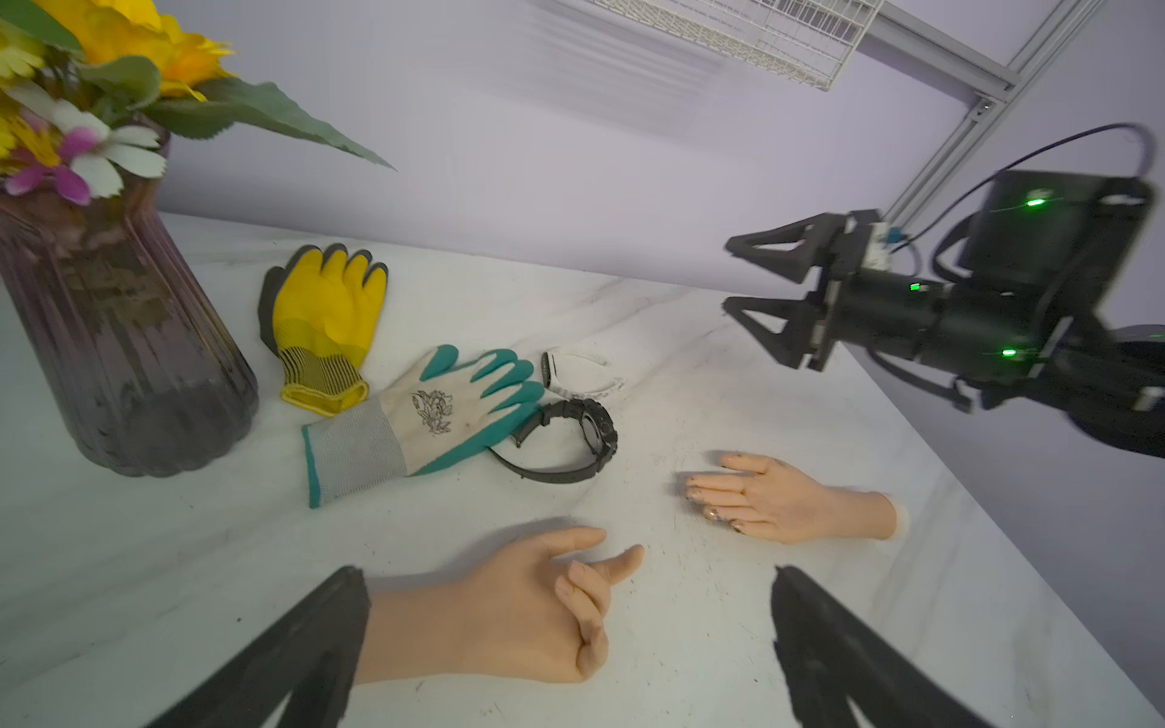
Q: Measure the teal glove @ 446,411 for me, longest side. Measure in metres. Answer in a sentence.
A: From one end to the other, the teal glove @ 446,411 is roughly 0.22 m.
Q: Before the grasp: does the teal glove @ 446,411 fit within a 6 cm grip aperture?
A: no
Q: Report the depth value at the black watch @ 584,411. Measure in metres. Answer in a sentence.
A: The distance from the camera to the black watch @ 584,411 is 0.41 m.
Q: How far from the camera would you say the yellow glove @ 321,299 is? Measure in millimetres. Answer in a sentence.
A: The camera sees the yellow glove @ 321,299 at a depth of 413 mm.
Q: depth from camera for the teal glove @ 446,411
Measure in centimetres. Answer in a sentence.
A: The z-distance from the camera to the teal glove @ 446,411 is 38 cm.
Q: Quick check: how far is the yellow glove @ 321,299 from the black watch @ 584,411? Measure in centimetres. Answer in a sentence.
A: The distance of the yellow glove @ 321,299 from the black watch @ 584,411 is about 28 cm.
